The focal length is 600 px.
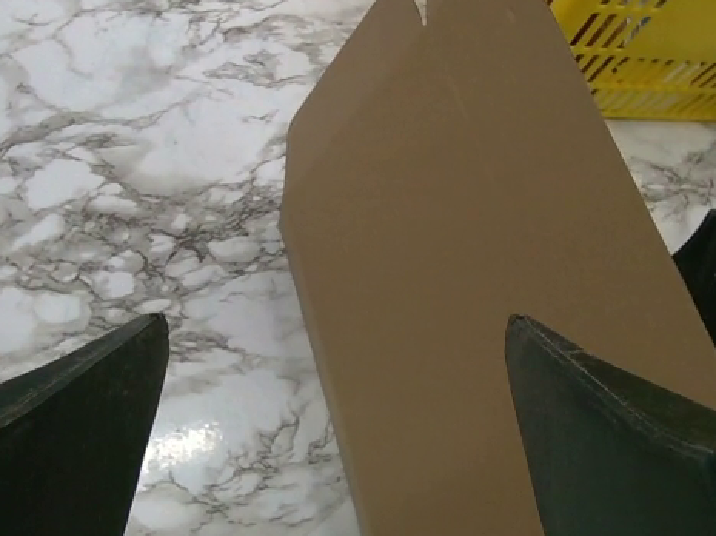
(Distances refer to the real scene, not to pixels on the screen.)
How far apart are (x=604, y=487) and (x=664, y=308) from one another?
0.318 feet

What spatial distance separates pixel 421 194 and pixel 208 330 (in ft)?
0.791

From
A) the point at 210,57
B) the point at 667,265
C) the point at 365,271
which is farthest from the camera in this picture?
the point at 210,57

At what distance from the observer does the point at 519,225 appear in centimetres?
22.2

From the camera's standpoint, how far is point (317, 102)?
37.8cm

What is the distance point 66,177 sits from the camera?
47.6cm

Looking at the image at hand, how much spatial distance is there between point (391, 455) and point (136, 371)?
23.7 cm

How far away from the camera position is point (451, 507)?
0.292m

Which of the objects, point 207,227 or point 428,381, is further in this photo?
point 207,227

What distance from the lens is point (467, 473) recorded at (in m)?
0.276

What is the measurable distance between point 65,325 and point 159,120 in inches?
7.41

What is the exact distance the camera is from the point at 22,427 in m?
0.087

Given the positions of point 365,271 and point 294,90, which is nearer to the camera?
point 365,271

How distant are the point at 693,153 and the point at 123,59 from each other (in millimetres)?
574

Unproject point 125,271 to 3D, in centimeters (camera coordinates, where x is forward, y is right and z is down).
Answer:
(46.0, -17.7, 0.3)

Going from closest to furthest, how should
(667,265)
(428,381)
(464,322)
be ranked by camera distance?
(667,265), (464,322), (428,381)

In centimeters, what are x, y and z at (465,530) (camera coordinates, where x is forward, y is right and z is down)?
(28.3, 5.0, 12.2)

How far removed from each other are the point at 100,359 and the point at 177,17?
1.710 ft

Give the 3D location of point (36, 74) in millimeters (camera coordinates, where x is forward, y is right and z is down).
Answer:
(503, -272, -163)

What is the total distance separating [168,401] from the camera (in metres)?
0.434

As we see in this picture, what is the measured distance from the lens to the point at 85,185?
478mm

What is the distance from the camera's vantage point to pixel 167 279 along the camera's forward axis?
18.28 inches

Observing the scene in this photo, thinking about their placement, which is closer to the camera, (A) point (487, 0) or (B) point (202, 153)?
(A) point (487, 0)
